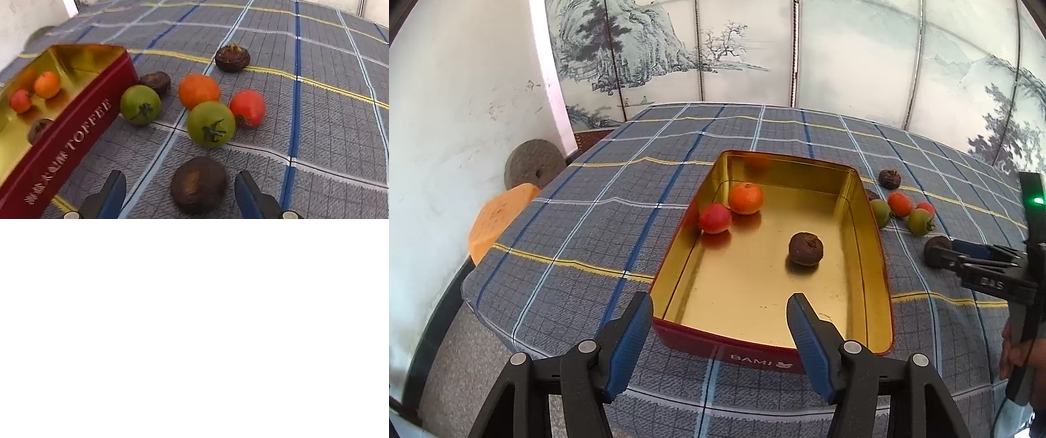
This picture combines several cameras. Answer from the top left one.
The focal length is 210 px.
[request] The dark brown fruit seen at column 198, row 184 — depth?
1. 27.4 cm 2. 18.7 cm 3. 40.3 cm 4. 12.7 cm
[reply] 4. 12.7 cm
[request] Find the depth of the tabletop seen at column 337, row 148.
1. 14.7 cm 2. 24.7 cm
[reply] 1. 14.7 cm
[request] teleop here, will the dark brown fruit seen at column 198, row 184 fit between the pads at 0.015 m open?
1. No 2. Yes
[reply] 1. No
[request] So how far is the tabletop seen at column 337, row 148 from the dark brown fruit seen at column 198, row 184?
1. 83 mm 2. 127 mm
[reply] 2. 127 mm
